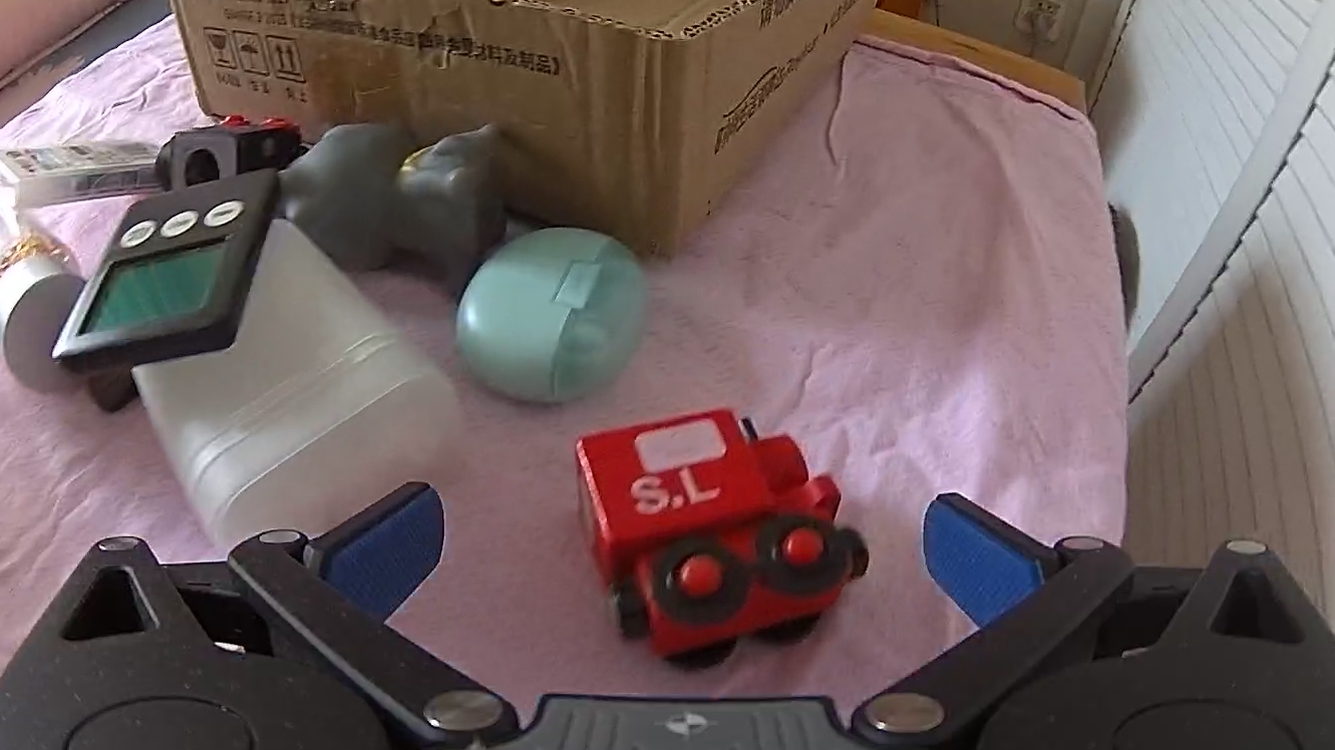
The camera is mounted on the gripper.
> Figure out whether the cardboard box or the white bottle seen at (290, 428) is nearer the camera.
white bottle
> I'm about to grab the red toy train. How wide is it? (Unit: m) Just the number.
0.052
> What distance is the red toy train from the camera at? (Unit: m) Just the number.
0.143
